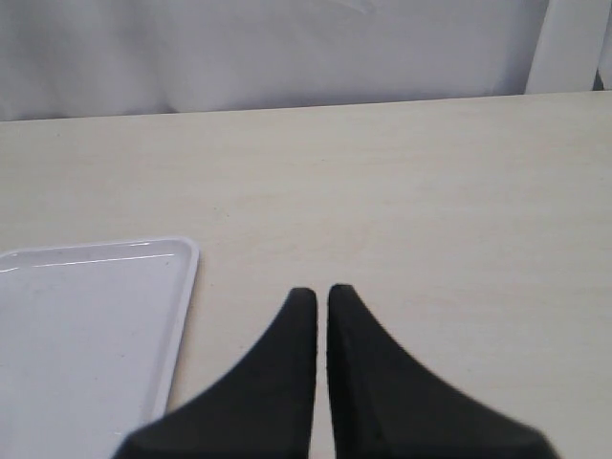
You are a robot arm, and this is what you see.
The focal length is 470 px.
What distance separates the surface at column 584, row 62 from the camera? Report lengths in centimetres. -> 62.9
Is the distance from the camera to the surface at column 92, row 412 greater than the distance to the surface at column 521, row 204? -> No.
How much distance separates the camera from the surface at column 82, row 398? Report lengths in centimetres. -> 31.7
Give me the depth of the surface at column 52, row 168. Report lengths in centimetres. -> 59.0
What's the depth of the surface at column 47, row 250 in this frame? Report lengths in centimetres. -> 43.4
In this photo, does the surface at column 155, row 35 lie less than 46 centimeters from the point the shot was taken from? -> No.
